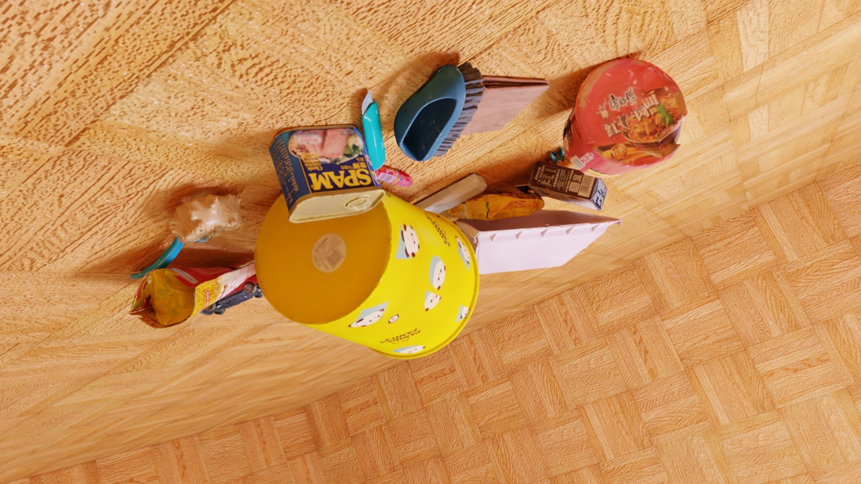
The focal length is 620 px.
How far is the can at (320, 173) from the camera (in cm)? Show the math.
Edges: (315, 127), (340, 217)
Real size ≈ 9.8 cm
Size in the image = √((340 − 315)² + (217 − 127)²) = 93 px
Depth = focal length × real size / size in the image = 620 × 9.8 / 93 = 65.3 cm
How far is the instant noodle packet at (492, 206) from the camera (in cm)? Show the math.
Edges: (441, 213), (544, 205)
Real size ≈ 16.9 cm
Size in the image = √((544 − 441)² + (213 − 205)²) = 103 px
Depth = focal length × real size / size in the image = 620 × 16.9 / 103 = 101.7 cm
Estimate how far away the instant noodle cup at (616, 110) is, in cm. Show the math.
Edges: (569, 116), (684, 116)
Real size ≈ 14.7 cm
Size in the image = 684 − 569 = 115 px
Depth = focal length × real size / size in the image = 620 × 14.7 / 115 = 79.3 cm
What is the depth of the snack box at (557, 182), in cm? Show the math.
Edges: (530, 175), (606, 195)
Real size ≈ 12.9 cm
Size in the image = √((606 − 530)² + (195 − 175)²) = 79 px
Depth = focal length × real size / size in the image = 620 × 12.9 / 79 = 101.2 cm
